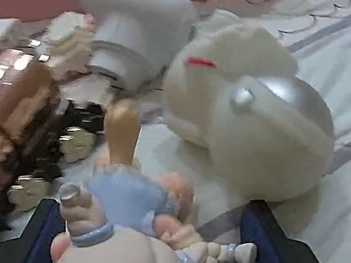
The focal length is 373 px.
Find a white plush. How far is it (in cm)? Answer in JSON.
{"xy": [254, 117], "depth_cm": 10.2}
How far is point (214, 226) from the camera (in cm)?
12.2
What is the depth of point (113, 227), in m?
0.090
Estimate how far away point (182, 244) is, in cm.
9.8
